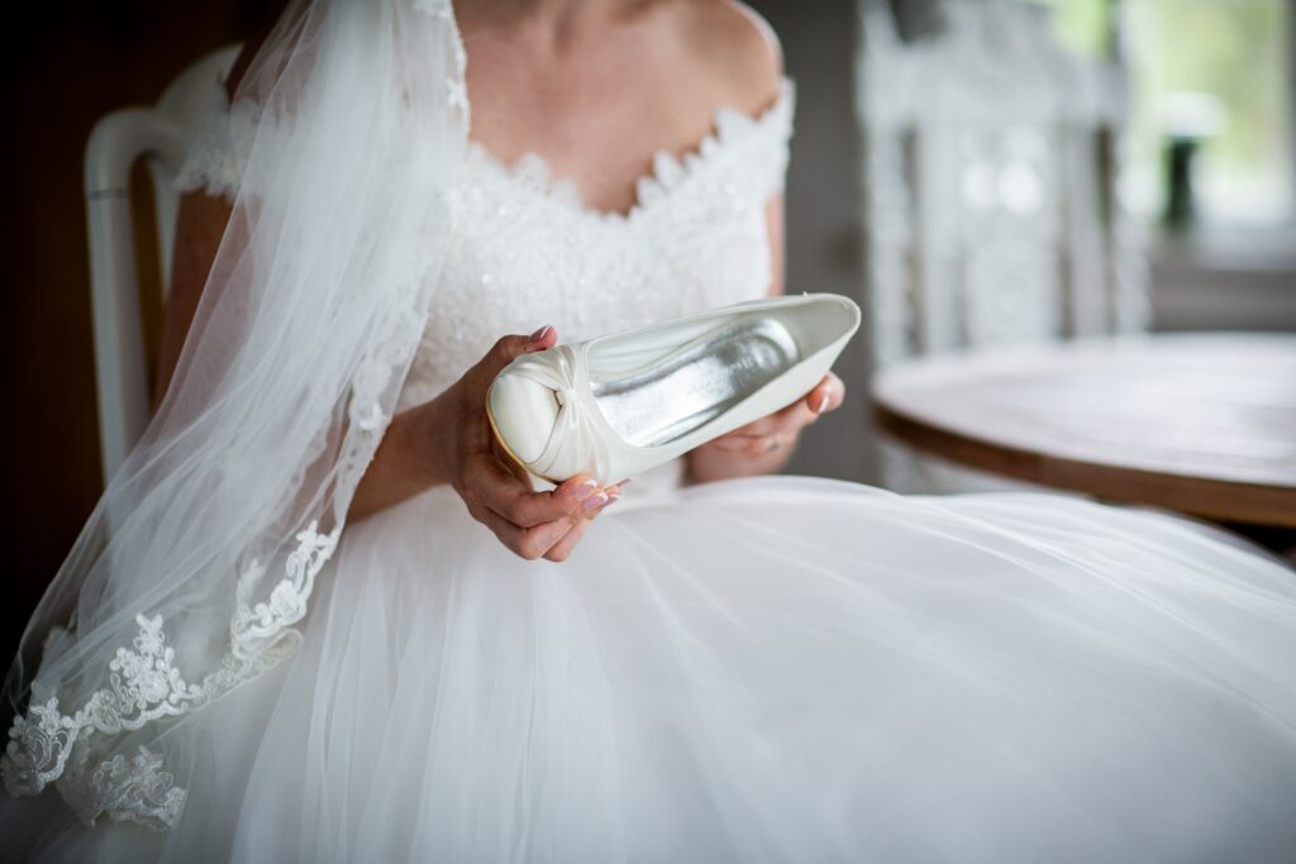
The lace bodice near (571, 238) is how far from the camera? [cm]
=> 112.4
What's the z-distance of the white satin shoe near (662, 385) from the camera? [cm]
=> 92.7
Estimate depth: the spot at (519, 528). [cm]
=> 87.6
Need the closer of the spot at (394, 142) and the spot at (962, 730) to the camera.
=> spot at (962, 730)
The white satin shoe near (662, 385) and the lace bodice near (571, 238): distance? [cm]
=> 23.4
